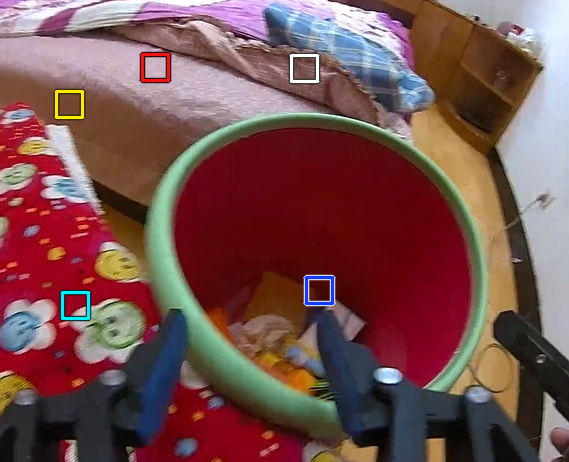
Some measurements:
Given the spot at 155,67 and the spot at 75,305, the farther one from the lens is the spot at 155,67.
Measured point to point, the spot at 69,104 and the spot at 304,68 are 52.3 cm apart.
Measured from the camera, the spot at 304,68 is 50.4 cm away.
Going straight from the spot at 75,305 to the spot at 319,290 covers 33.0 cm.
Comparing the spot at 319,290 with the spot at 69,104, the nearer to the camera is the spot at 319,290.
